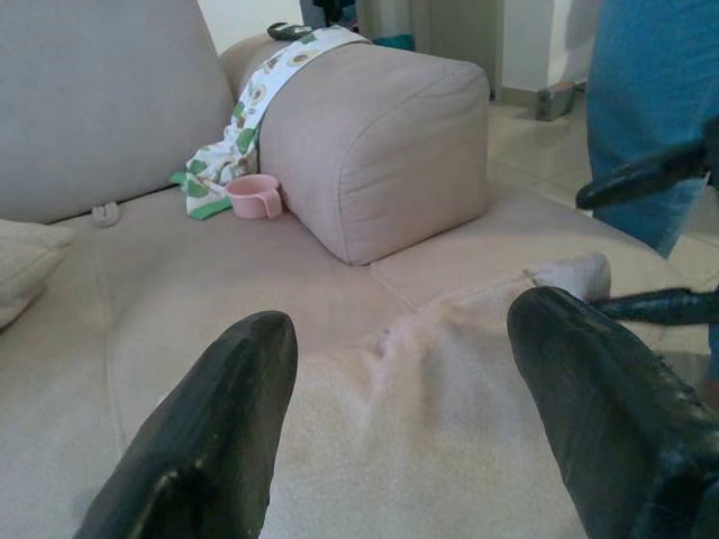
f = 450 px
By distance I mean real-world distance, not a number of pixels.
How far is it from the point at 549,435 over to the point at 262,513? 0.056 m
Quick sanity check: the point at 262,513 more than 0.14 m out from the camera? nope
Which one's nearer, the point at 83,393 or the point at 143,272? the point at 83,393
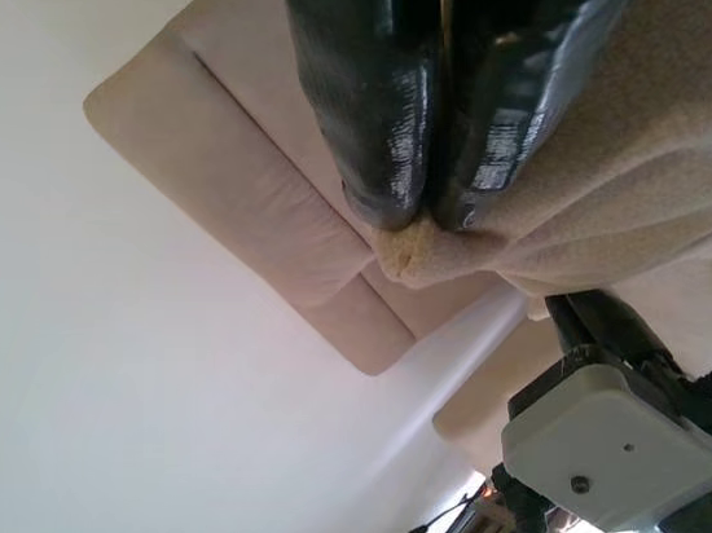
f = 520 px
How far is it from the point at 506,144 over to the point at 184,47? 0.964 m
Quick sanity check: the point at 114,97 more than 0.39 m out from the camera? yep
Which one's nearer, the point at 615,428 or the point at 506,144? the point at 506,144
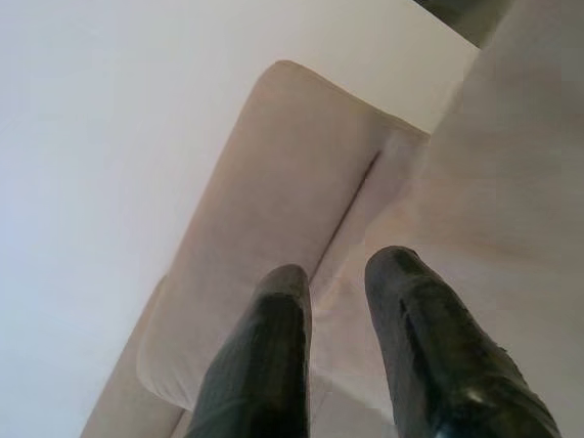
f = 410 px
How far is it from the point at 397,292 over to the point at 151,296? 1.003 m
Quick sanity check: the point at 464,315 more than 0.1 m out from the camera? nope
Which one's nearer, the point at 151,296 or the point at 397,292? the point at 397,292
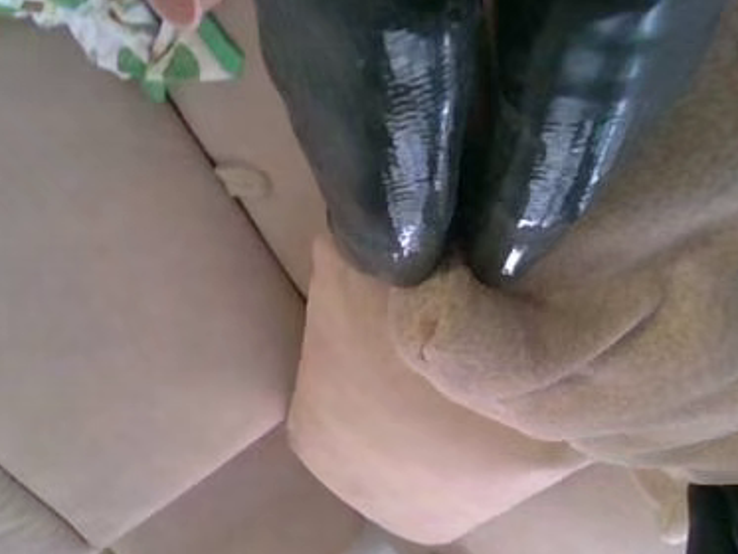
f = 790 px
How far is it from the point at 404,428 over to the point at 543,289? 0.609 m
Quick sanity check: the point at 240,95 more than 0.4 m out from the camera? yep
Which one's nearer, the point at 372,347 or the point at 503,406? the point at 503,406
